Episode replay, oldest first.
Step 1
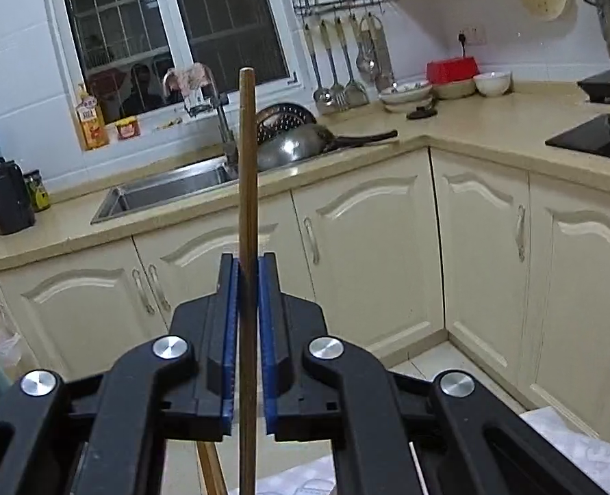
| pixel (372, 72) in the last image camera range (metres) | 1.62 |
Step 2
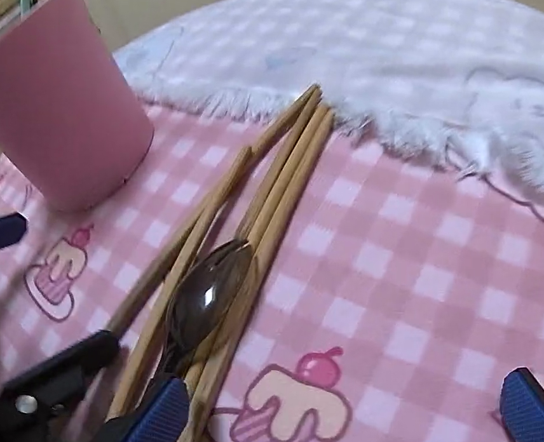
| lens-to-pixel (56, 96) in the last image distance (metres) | 0.16 |
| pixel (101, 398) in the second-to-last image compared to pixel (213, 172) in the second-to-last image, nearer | pixel (101, 398) in the second-to-last image |
